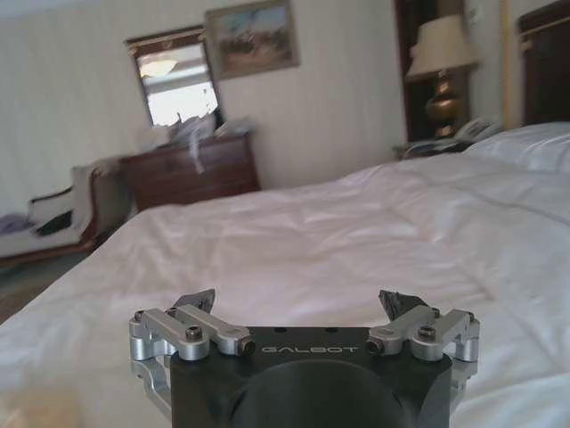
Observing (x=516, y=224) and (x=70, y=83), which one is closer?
(x=516, y=224)

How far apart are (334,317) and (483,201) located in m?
0.511

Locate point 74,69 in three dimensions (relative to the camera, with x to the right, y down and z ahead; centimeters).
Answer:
(-199.1, -142.1, 333.6)

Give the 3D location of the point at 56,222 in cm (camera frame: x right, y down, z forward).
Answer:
(-199.1, 5.6, 307.5)

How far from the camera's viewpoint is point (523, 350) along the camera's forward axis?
433 millimetres

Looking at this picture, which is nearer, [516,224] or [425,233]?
[516,224]

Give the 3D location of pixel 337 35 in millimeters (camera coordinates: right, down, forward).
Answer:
(559, -1762, 3375)

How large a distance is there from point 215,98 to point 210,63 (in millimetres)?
324

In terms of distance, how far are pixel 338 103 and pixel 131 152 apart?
2177 millimetres

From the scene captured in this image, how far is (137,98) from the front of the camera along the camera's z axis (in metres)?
3.433

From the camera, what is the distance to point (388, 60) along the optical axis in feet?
11.332

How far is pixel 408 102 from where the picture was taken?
11.309ft

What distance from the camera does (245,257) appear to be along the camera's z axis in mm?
924

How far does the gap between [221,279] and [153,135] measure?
2.743 m

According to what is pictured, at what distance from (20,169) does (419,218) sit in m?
4.064

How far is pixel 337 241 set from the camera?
907mm

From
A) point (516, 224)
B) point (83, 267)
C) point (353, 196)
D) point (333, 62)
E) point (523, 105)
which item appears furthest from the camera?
point (333, 62)

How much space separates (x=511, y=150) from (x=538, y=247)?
108.3cm

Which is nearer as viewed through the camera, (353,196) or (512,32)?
(353,196)

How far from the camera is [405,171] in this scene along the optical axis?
132.8 cm

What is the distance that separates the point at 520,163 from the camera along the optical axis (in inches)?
54.69

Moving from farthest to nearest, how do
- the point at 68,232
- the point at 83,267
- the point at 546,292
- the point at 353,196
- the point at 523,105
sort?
the point at 68,232 → the point at 523,105 → the point at 353,196 → the point at 83,267 → the point at 546,292

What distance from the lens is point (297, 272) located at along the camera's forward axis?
0.782 meters
